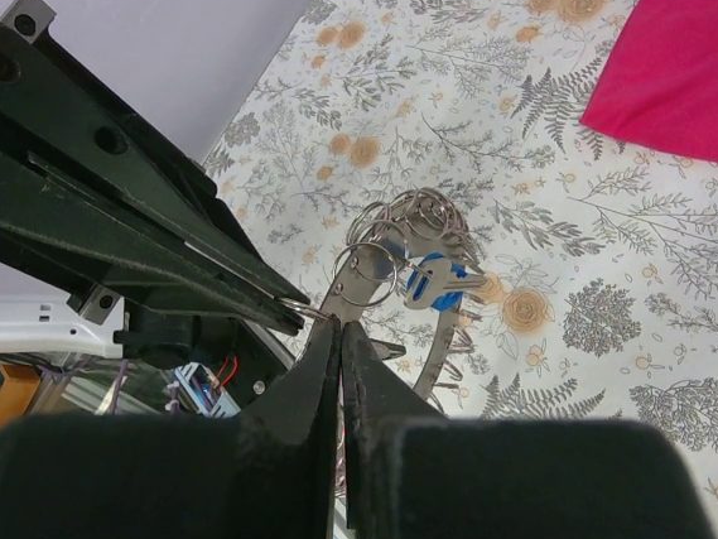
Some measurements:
Q: For this image, is the spot at <433, 29> less than 30in away from the camera?
A: yes
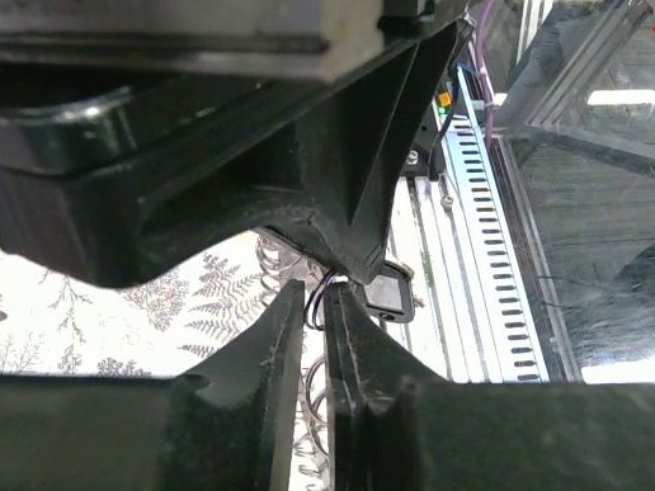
Q: For this image, is the spot at <589, 178> less than 11in away from the camera?
A: no
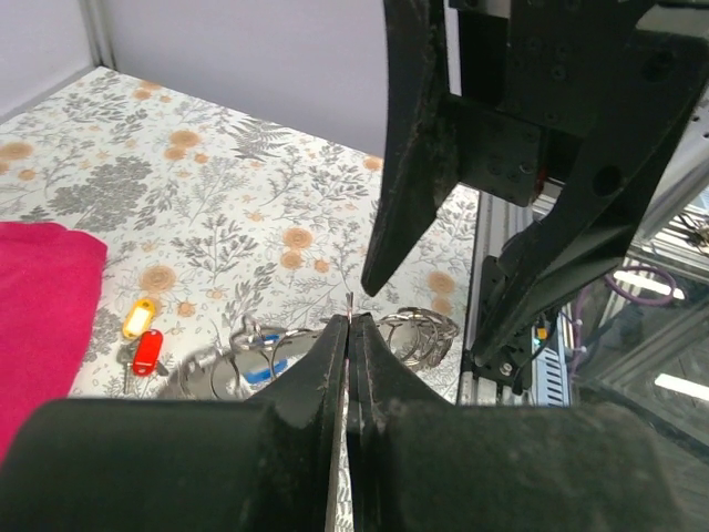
Q: For this image, is the spot at <389, 33> less than 3in away from the camera?
A: no
